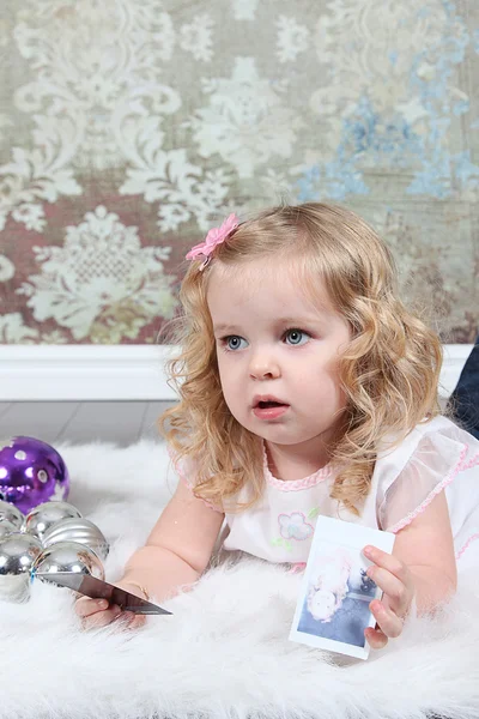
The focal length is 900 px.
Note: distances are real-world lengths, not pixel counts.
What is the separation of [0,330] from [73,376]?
0.26 m

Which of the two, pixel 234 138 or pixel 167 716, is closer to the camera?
pixel 167 716

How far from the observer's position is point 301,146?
8.55ft

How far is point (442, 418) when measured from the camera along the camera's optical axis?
3.63 ft

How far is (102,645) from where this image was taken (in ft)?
2.68

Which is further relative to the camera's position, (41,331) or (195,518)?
(41,331)

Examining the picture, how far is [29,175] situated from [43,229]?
0.16m

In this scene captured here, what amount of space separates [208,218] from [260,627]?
1.89 metres

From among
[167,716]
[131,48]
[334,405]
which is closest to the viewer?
[167,716]

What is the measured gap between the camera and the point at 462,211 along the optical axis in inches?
104

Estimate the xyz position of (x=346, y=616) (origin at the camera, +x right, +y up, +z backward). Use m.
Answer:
(0.10, -0.23, -0.81)

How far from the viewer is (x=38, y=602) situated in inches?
36.7

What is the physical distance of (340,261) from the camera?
3.21 ft

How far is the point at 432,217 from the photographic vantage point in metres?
2.64

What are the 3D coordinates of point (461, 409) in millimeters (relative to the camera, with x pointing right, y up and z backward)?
(351, -78, -1422)

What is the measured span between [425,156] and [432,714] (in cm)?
211

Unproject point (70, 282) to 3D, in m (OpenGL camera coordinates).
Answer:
(-0.50, 0.23, -2.64)

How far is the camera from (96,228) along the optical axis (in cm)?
262

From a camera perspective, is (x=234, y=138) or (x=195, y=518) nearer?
(x=195, y=518)

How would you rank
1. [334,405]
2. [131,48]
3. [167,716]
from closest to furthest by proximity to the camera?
[167,716] < [334,405] < [131,48]

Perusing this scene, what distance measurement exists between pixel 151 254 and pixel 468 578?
1.79m

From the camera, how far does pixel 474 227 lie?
2658mm

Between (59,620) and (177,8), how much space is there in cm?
208
